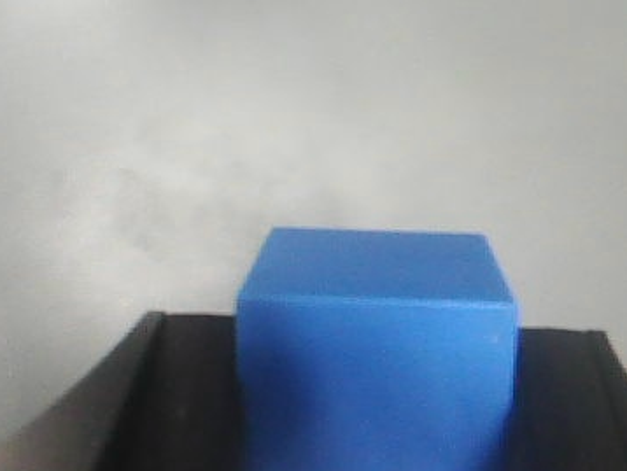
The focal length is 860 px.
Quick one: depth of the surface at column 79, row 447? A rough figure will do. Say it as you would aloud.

three inches

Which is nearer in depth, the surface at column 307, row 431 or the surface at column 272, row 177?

the surface at column 307, row 431

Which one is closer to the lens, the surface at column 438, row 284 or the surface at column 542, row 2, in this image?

the surface at column 438, row 284

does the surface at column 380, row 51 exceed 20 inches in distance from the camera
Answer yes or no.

no

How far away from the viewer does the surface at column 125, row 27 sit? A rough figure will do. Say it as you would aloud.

ten inches

